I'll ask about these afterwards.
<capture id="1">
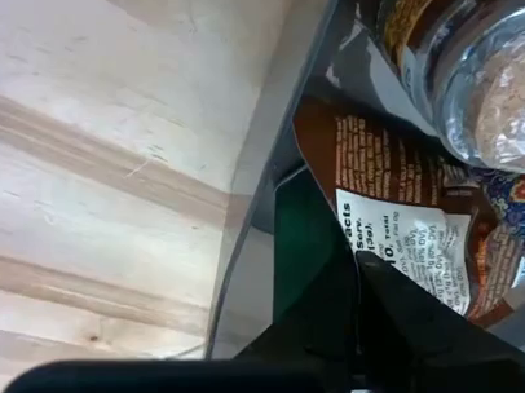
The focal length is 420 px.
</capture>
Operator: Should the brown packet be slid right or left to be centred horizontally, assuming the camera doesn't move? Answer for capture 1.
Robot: Left
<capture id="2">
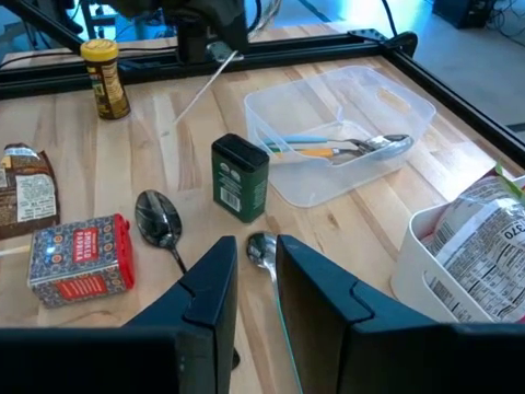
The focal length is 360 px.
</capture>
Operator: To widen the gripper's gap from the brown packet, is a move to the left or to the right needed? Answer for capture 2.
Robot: Right
